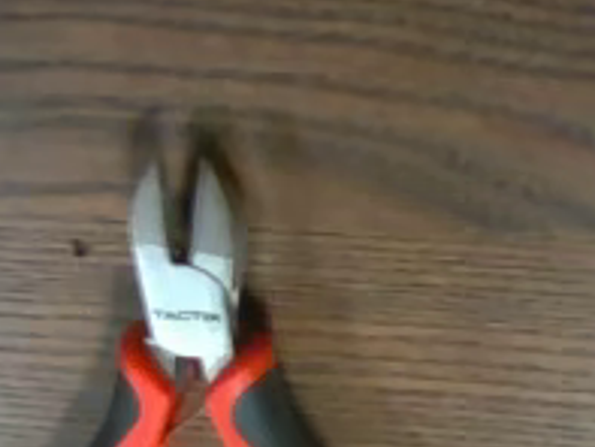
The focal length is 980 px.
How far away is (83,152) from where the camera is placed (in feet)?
0.522

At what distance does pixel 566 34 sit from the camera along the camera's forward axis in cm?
13.1

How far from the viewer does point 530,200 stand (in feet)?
0.460

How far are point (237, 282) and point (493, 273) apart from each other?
38 mm

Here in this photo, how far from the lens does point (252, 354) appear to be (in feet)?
0.505

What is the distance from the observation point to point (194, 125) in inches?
5.98

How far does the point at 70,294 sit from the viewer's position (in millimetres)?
169

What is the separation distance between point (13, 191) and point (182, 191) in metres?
0.027

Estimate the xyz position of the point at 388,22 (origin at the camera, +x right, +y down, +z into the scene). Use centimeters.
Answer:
(1.3, -2.7, 13.8)

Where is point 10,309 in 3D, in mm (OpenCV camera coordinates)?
(-44, 14, 174)

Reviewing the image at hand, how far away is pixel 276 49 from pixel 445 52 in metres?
0.024

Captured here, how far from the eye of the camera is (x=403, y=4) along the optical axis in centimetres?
13.7

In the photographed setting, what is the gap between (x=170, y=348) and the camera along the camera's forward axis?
15.5 centimetres

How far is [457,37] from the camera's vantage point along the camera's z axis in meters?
0.136

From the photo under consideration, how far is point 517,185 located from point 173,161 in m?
0.051

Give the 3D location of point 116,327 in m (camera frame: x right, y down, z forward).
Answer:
(-0.028, 0.017, 0.169)

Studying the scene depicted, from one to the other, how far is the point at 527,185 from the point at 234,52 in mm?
45
